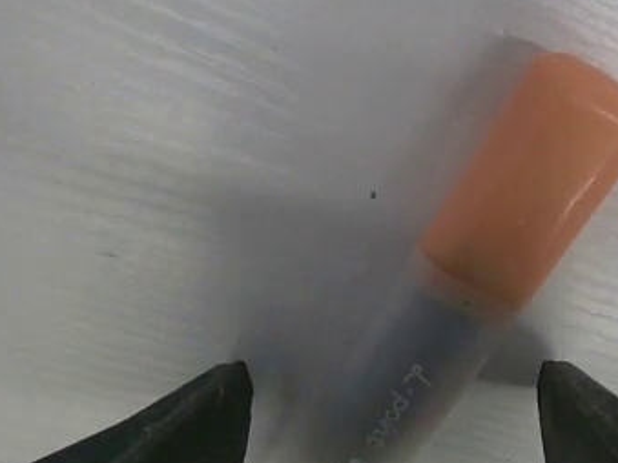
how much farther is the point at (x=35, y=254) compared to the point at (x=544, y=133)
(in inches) 1.2 inches
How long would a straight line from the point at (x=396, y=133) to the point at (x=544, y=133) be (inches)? 1.1 inches
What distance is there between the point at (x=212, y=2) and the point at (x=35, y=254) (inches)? 2.3 inches
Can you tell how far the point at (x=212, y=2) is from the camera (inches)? 4.9 inches
